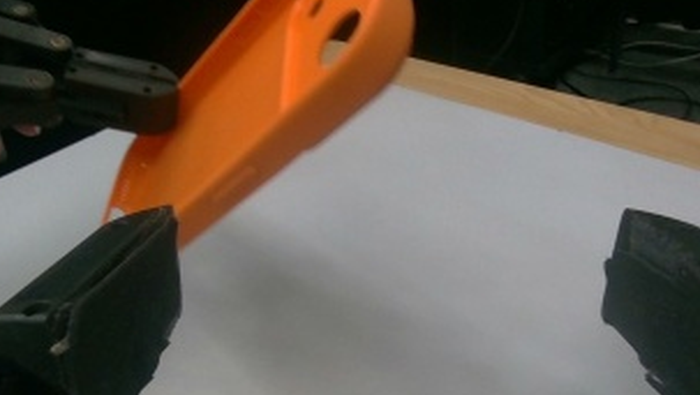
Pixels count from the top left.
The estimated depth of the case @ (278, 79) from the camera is 143 mm.
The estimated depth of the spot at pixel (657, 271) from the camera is 79 mm.
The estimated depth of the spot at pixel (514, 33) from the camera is 1517 mm.
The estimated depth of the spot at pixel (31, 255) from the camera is 388 mm.
